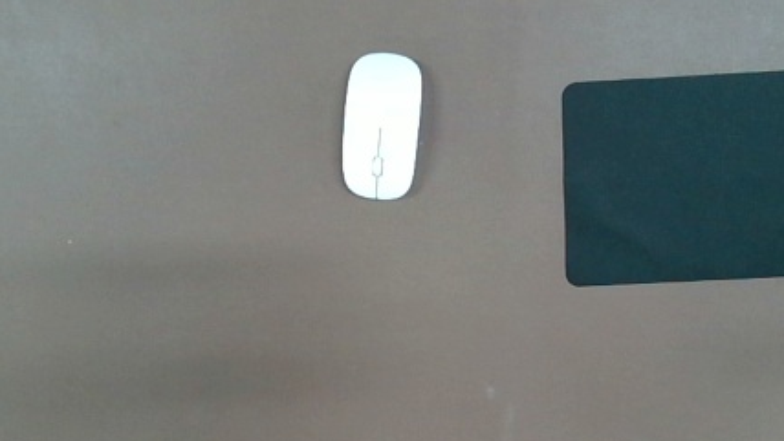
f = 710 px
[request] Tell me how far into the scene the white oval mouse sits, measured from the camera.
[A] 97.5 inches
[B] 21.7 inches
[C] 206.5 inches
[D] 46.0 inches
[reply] B
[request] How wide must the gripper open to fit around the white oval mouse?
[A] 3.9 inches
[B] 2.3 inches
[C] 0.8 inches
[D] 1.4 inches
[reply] B
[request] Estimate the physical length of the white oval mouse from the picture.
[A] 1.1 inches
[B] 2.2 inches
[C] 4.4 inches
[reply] C
